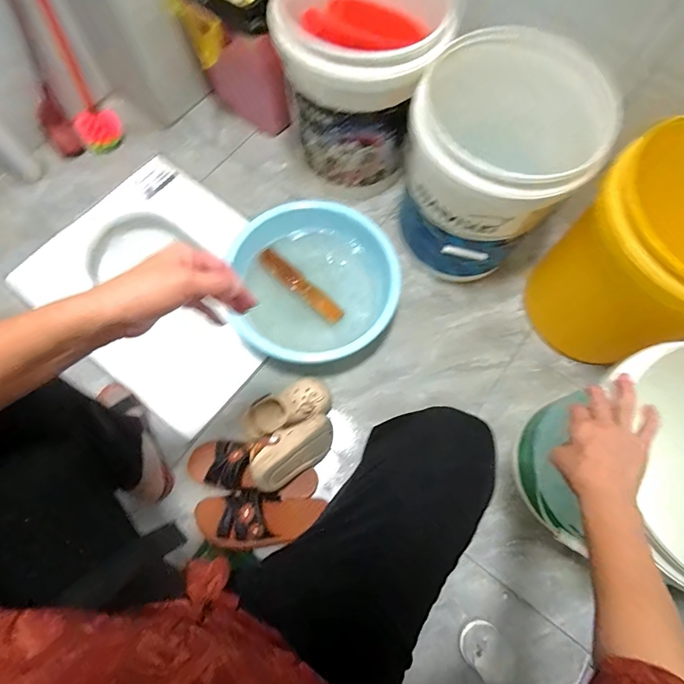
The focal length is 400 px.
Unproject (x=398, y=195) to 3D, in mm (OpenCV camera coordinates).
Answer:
(129, -336, 929)

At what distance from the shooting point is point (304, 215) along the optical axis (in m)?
0.823

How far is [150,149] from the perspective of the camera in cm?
98.4

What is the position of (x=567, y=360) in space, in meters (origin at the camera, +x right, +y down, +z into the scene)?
(0.460, 0.038, 0.825)

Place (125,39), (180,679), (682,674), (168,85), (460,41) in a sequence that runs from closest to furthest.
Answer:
(180,679), (682,674), (460,41), (125,39), (168,85)

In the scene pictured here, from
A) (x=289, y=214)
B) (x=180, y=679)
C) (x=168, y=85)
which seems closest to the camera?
(x=180, y=679)

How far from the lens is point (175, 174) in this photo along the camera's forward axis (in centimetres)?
97.0

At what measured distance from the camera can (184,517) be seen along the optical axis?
0.717m

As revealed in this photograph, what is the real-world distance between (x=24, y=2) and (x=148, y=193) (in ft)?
1.271

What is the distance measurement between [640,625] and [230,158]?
1063mm

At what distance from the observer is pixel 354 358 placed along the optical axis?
0.833m

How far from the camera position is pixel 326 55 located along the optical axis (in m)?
0.607

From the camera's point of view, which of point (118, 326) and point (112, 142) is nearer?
point (118, 326)

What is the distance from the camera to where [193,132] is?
100.0cm

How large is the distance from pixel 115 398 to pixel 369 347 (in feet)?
1.633

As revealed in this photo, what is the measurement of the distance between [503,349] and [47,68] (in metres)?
1.180

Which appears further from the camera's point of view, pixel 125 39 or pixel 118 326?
pixel 125 39

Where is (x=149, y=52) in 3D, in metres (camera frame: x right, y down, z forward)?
(-0.455, -0.684, 0.956)

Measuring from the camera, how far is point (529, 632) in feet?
2.238

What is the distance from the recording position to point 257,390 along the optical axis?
0.798m

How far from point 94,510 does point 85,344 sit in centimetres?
42.7

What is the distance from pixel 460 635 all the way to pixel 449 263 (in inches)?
25.68

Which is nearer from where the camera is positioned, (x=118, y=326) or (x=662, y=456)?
(x=118, y=326)
